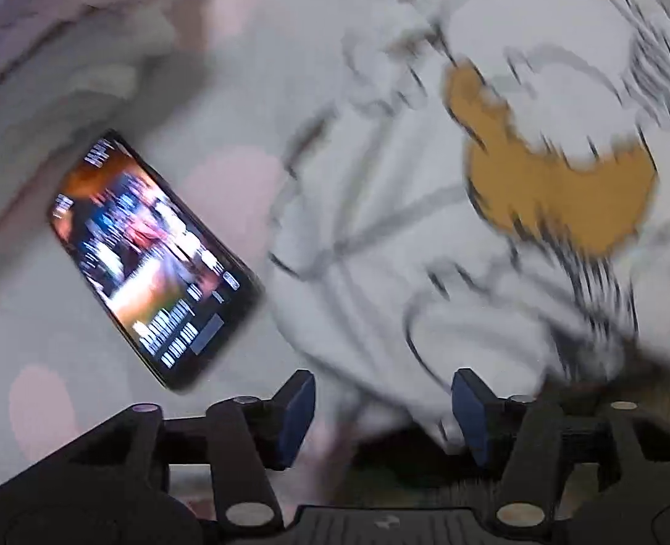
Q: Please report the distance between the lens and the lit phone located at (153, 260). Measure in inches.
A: 10.3 inches
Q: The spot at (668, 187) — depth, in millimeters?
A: 205 millimeters
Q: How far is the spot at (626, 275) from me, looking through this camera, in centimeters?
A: 20.8 centimeters
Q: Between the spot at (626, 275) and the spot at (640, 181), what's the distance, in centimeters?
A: 5.3 centimeters
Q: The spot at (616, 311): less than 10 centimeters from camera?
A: Nope
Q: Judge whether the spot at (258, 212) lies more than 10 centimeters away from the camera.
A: Yep
